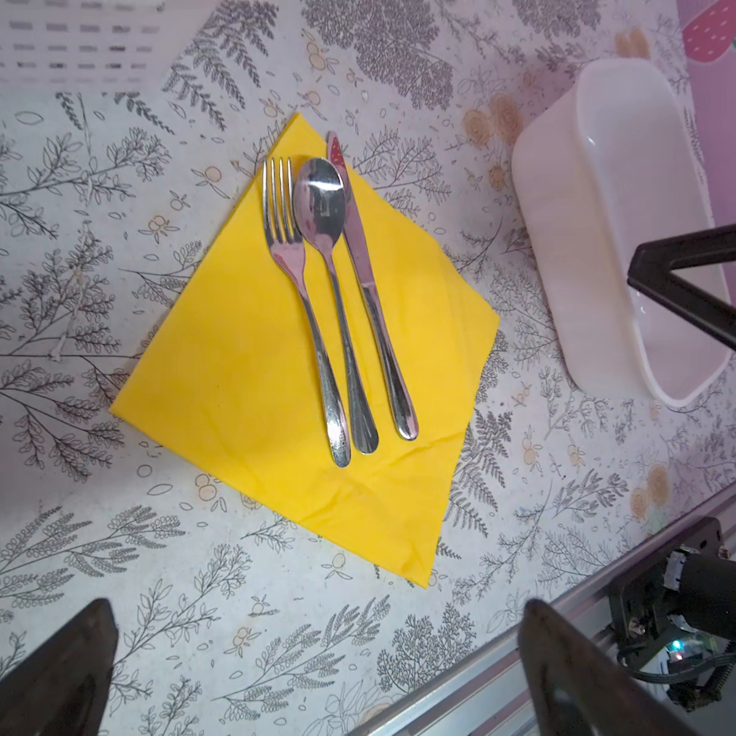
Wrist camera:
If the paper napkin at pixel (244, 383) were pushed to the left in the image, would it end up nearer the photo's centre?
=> no
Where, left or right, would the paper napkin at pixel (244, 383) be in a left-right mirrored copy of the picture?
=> right
